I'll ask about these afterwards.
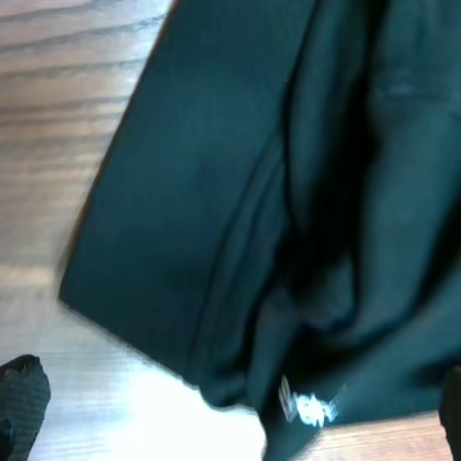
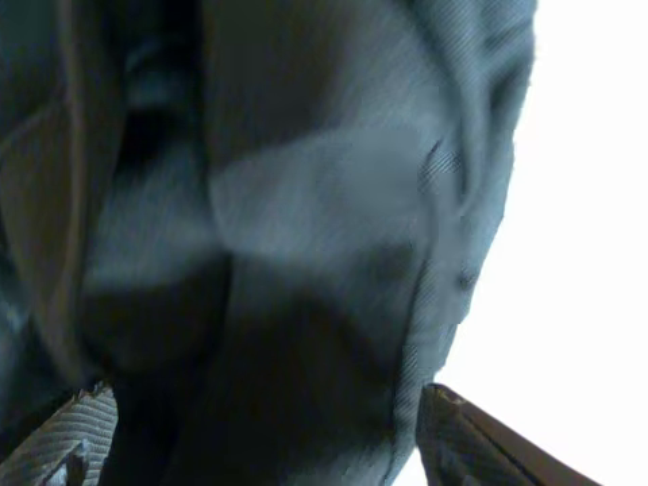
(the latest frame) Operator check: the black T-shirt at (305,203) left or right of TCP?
Right, that's it.
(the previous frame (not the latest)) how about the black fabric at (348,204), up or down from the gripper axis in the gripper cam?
Up, in the image.
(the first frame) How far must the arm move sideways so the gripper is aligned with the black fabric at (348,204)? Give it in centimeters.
Close to 3.8 cm right.
